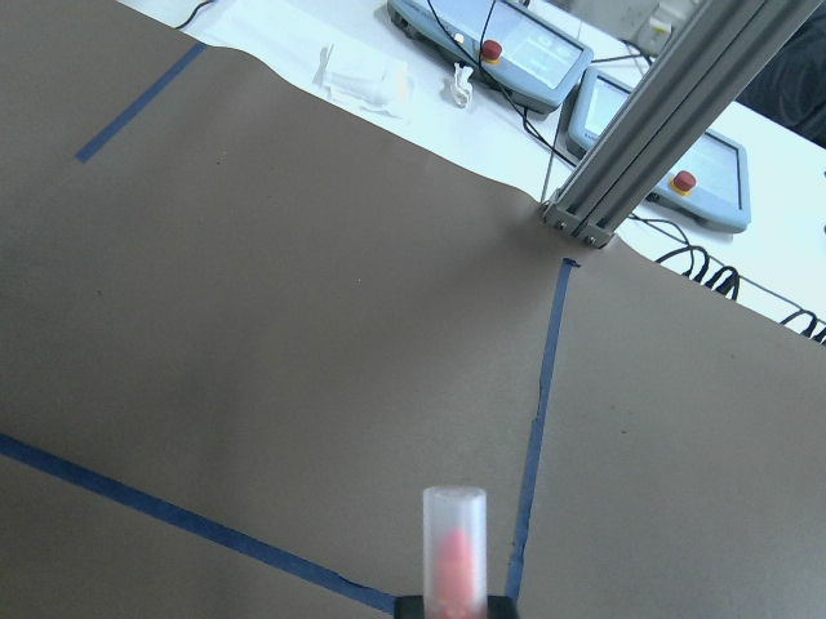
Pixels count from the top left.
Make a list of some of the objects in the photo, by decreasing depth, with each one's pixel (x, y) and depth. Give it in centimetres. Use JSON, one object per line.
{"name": "small white plastic object", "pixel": [461, 89], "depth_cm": 82.9}
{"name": "aluminum profile post", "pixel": [727, 43], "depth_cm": 42.5}
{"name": "small white plastic object", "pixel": [454, 517], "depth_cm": 14.7}

